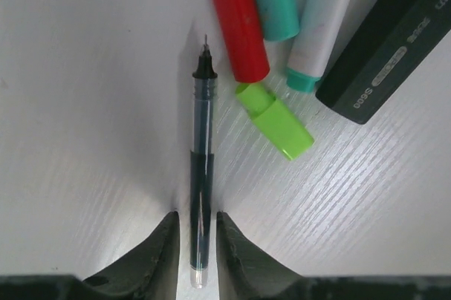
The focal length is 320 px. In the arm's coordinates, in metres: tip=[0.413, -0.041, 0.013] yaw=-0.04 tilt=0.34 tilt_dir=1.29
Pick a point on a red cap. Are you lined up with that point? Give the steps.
Red cap: at (250, 64)
Where the gripper would land: (197, 217)
Error right in the image ~ 0.018 m
Error up in the image ~ 0.070 m
Image right, in the arm's axes = (cos(yaw), sin(yaw)) = (cos(-0.04), sin(-0.04)) = (0.999, -0.040)
Image up, in the arm's axes = (-sin(yaw), cos(yaw)) = (0.040, 0.999)
Move = error right * image right + error up * image up = 0.018 * (0.999, -0.040) + 0.070 * (0.040, 0.999) = (0.021, 0.069) m
New position = tip + move = (0.413, -0.041) + (0.021, 0.069) = (0.434, 0.028) m
Length of the move = sqrt(0.021**2 + 0.069**2) = 0.072 m
Lined up (within 0.02 m)? 0.072 >= 0.02, so no
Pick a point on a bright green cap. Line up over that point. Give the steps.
Bright green cap: at (274, 119)
Where the gripper would land: (197, 217)
Error right in the image ~ 0.028 m
Error up in the image ~ 0.051 m
Image right, in the arm's axes = (cos(yaw), sin(yaw)) = (cos(-0.04), sin(-0.04)) = (0.999, -0.040)
Image up, in the arm's axes = (-sin(yaw), cos(yaw)) = (0.040, 0.999)
Move = error right * image right + error up * image up = 0.028 * (0.999, -0.040) + 0.051 * (0.040, 0.999) = (0.030, 0.050) m
New position = tip + move = (0.413, -0.041) + (0.030, 0.050) = (0.443, 0.009) m
Length of the move = sqrt(0.030**2 + 0.050**2) = 0.058 m
Lined up before the move (within 0.02 m)? 0.058 >= 0.02, so no
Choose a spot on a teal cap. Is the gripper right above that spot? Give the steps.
Teal cap: at (281, 31)
Where the gripper would land: (197, 217)
Error right in the image ~ 0.028 m
Error up in the image ~ 0.080 m
Image right, in the arm's axes = (cos(yaw), sin(yaw)) = (cos(-0.04), sin(-0.04)) = (0.999, -0.040)
Image up, in the arm's axes = (-sin(yaw), cos(yaw)) = (0.040, 0.999)
Move = error right * image right + error up * image up = 0.028 * (0.999, -0.040) + 0.080 * (0.040, 0.999) = (0.031, 0.079) m
New position = tip + move = (0.413, -0.041) + (0.031, 0.079) = (0.444, 0.038) m
Length of the move = sqrt(0.031**2 + 0.079**2) = 0.085 m
Lined up (within 0.02 m)? 0.085 >= 0.02, so no
